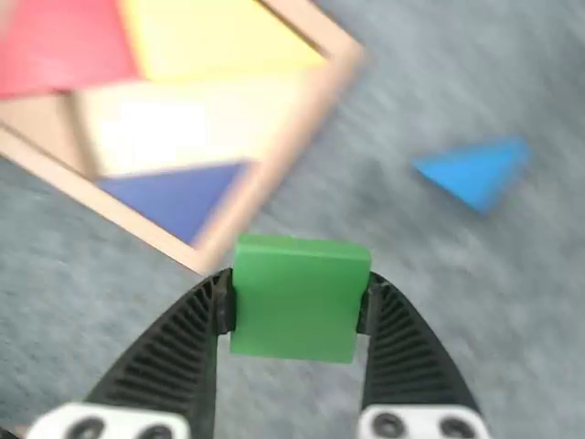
how wide the green square is? Answer in a sentence. That'd be about 3.7 cm.
The blue triangle is how far from the camera? Answer in a sentence. I'd estimate 18.4 cm.
